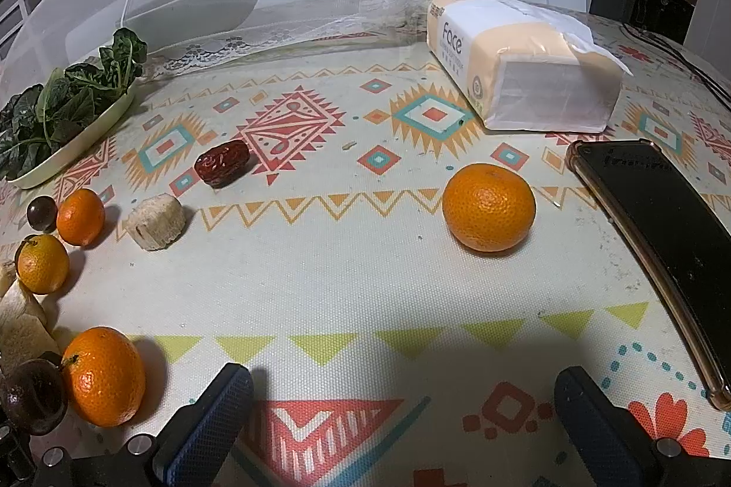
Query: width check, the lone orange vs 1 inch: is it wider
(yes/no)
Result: yes
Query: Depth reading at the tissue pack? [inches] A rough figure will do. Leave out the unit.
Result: 6
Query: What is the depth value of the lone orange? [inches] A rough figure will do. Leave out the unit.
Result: 5
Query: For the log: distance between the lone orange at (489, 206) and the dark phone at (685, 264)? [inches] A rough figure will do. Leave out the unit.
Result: 4
